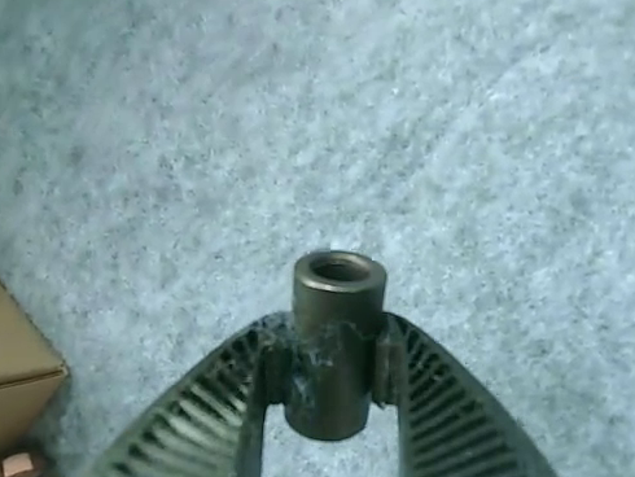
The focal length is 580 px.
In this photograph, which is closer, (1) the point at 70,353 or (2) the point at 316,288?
(2) the point at 316,288

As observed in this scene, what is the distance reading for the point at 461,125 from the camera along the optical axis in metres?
0.155

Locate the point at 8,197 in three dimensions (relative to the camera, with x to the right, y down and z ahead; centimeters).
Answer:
(-11.4, -1.5, 22.8)

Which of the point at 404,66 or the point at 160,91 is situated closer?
the point at 404,66

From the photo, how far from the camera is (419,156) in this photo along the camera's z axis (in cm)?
16.0

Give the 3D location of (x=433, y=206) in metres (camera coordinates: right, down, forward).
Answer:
(0.032, -0.009, 0.158)

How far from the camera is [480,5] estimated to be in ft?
0.506

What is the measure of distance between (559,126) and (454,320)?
0.058 metres

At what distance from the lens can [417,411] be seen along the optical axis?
9.5 centimetres

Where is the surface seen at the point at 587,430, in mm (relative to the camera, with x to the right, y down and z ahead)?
(66, 47, 141)

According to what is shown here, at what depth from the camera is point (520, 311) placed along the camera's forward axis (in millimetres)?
148

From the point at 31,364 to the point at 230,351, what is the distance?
0.395 ft

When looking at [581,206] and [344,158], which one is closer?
[581,206]

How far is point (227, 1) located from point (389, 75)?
0.204ft

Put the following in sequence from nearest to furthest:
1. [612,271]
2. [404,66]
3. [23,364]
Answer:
[612,271] < [404,66] < [23,364]

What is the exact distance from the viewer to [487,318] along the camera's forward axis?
0.151m

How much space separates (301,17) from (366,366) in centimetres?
11.3

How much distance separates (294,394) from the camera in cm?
11.5

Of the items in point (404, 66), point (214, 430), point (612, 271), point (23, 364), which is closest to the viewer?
point (214, 430)

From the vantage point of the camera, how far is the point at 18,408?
0.208 m

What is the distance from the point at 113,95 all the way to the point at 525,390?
0.536 feet

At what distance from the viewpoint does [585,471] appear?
14.1 cm
